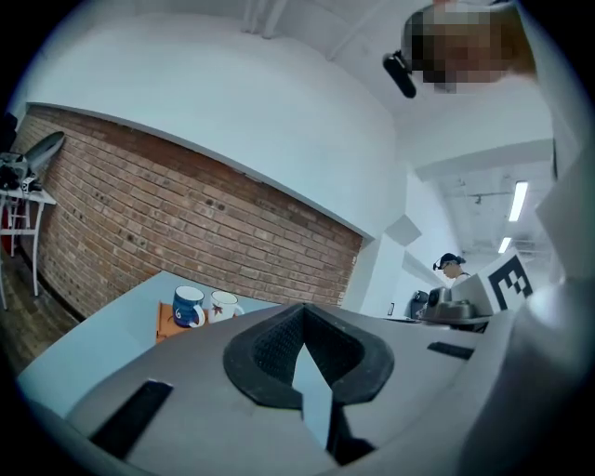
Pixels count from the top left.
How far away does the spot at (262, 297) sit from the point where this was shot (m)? 0.799 m.
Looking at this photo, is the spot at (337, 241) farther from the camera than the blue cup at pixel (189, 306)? yes
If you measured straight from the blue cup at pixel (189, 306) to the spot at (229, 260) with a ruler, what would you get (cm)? Somewhere around 48.4 cm.
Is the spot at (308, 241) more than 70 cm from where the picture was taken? yes
